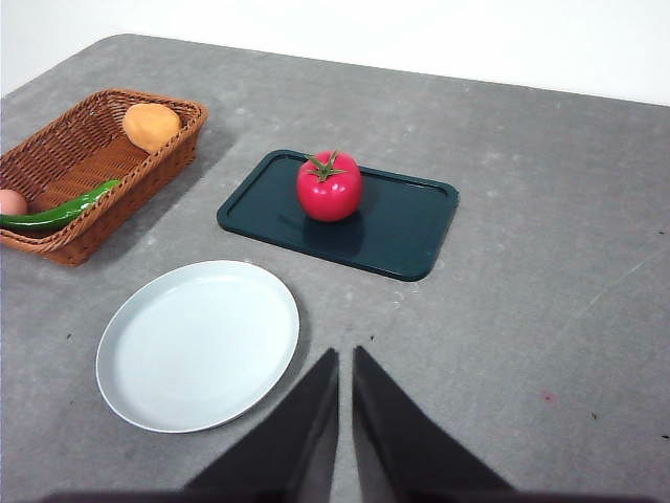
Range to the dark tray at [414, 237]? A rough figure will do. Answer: 53 centimeters.
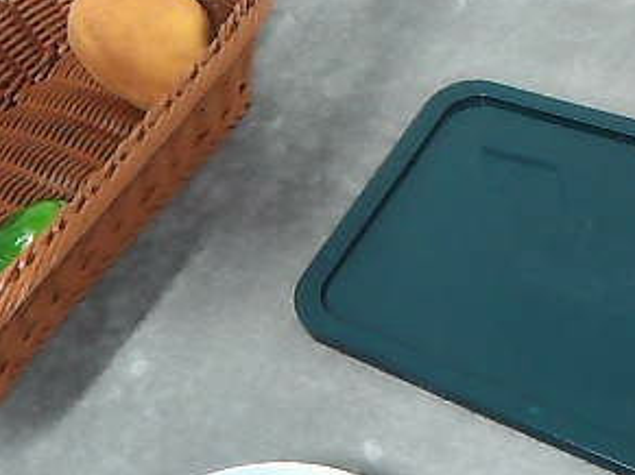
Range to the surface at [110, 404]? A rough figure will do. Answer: 45 centimeters.
